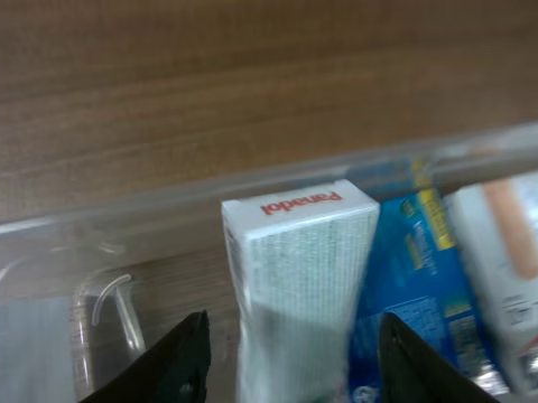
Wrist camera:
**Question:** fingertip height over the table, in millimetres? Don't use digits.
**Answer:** one hundred twenty-two millimetres

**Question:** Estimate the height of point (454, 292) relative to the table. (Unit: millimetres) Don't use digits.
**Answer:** forty-two millimetres

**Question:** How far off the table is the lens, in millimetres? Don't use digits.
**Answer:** two hundred twenty-two millimetres

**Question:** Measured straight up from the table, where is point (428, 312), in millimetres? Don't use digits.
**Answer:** forty-one millimetres

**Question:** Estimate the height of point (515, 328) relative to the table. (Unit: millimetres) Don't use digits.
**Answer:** forty-eight millimetres

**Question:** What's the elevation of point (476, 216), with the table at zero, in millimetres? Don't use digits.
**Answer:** forty-eight millimetres

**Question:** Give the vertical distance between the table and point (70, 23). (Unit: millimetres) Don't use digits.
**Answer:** zero millimetres

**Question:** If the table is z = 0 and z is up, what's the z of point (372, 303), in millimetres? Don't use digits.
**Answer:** thirty-nine millimetres

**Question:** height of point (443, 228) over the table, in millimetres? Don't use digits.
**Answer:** forty millimetres

